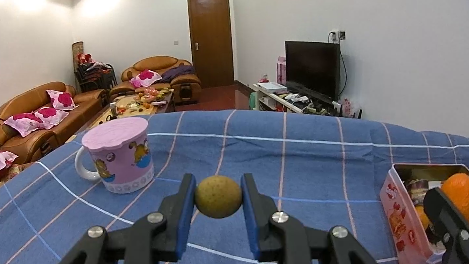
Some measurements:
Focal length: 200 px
Operator: Suppose the pink lidded mug stays put and the small greenish-yellow round fruit located at <218, 197> gets nudged away from it. Seen from the camera, does the small greenish-yellow round fruit located at <218, 197> slide left or right?
1) right
2) left
Robot: 1
Operator: Sweeping your gaze from the left side of the picture, which of the pink lidded mug or the small greenish-yellow round fruit located at <218, 197> would you notice later?
1) the pink lidded mug
2) the small greenish-yellow round fruit
Robot: 2
Operator: Should the photographer's focus distance for the pink lidded mug be set nearer or farther compared with that for the small greenish-yellow round fruit located at <218, 197>?
1) nearer
2) farther
Robot: 2
Operator: To focus on the small greenish-yellow round fruit located at <218, 197> instead of the pink lidded mug, should a photographer set the lens nearer or farther?
1) farther
2) nearer
Robot: 2
